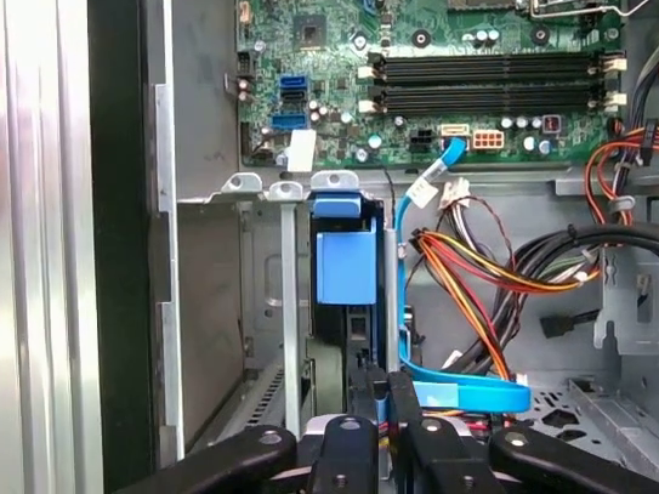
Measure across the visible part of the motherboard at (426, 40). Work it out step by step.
Physical span ≈ 24.7 cm
Edges: (238, 40), (621, 40)
Apparent span = 621 − 238 = 383 px
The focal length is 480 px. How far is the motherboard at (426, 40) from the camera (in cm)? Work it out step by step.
Distance = focal length × physical span / apparent span = 480 × 24.7 / 383 = 31.0 cm
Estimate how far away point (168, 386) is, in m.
0.17
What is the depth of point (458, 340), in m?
0.33
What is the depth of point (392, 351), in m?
0.19
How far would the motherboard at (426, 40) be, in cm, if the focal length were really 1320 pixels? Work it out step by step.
Distance = focal length × physical span / apparent span = 1320 × 24.7 / 383 = 85.1 cm
